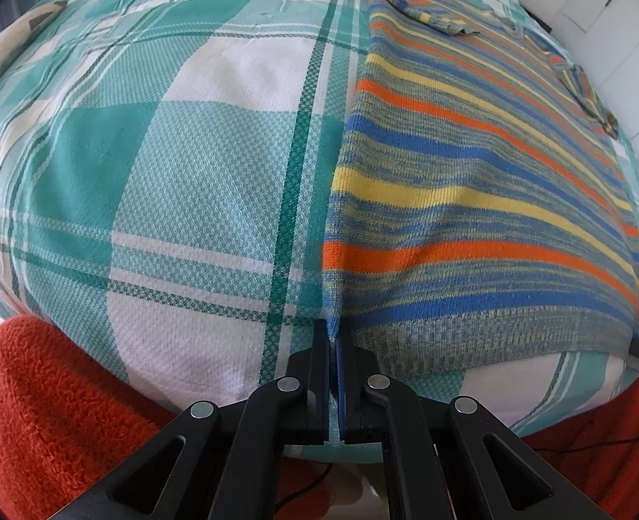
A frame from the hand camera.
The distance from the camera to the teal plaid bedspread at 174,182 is 10.4 cm.
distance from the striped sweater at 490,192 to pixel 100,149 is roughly 19.9 cm
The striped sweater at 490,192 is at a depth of 11.8 cm.
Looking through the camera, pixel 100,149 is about 10.1 cm away.
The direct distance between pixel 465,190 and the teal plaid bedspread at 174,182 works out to 13.0 cm.
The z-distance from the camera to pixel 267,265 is 10.5 cm.
